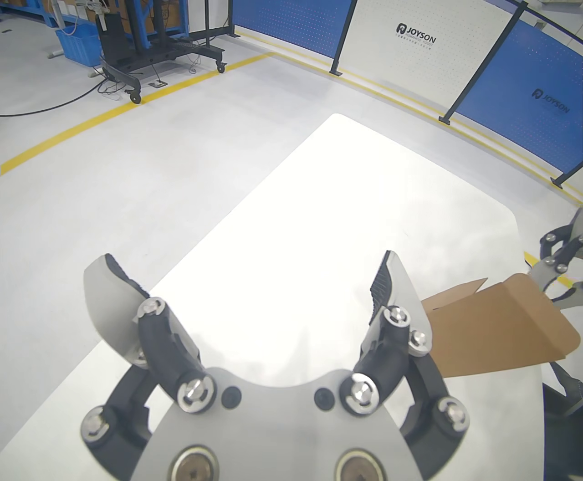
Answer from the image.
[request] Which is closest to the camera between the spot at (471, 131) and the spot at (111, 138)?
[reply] The spot at (111, 138)
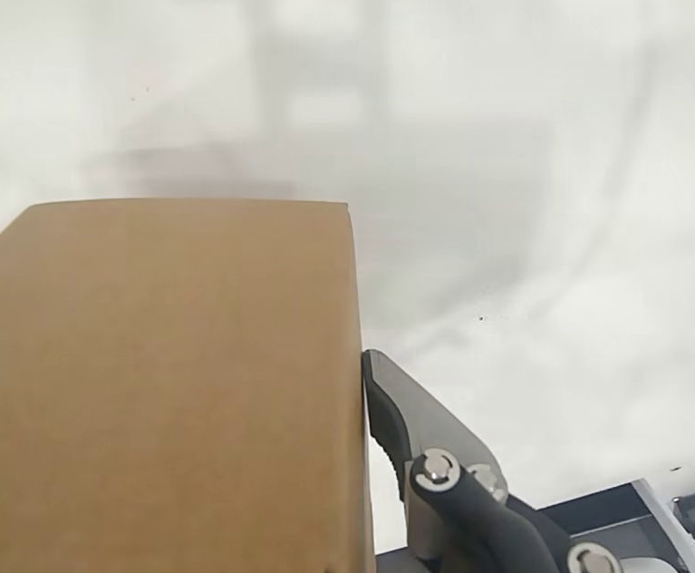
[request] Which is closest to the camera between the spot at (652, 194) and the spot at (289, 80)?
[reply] The spot at (289, 80)
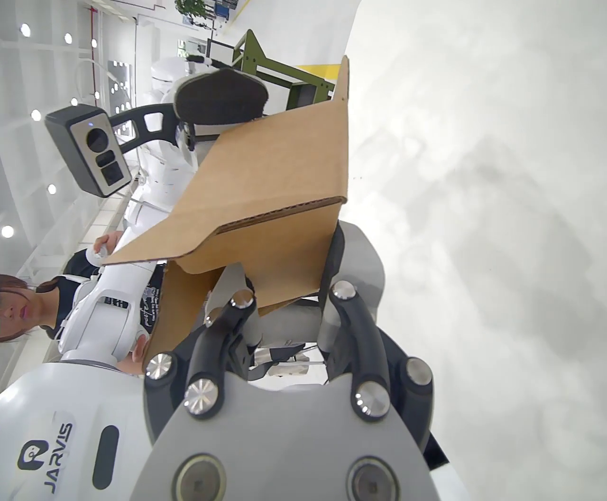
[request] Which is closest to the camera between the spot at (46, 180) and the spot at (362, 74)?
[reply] The spot at (362, 74)
